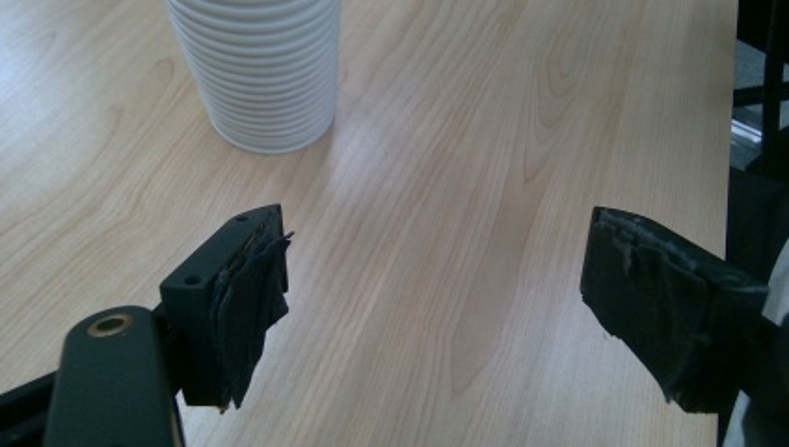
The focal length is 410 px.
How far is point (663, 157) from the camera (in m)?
0.265
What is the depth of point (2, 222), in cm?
18.5
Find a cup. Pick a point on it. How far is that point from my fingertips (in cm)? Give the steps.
Where the fingertips would meet: at (430, 230), depth ≈ 11.2 cm
Cup: at (259, 43), depth ≈ 15.7 cm
Ahead = object depth - fingertip depth = 15.7 - 11.2 = 4.5 cm
Right of the fingertips ≈ -6.2 cm
Down from the fingertips ≈ -7.2 cm
Straight-line distance = √(ahead² + right² + down²) = √(4.5² + (-6.2)² + (-7.2)²) = 10.5 cm
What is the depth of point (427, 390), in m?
0.183
